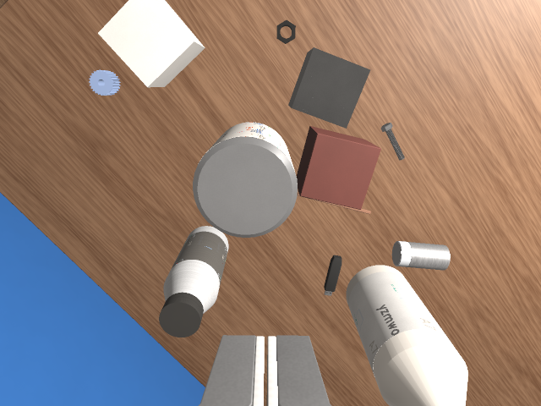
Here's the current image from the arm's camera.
* **the bottle at (193, 282) range from camera (cm):** 28.3
* **the bolt at (393, 139) vs the can at (246, 181) nearer camera:** can
* **viewer distance to the nut at (291, 27) (cm):** 31.4
* **the block at (336, 167) camera range (cm):** 30.5
* **the spot at (435, 189) z-depth (cm):** 36.9
* **the spot at (48, 392) distance from viewpoint (cm):** 58.4
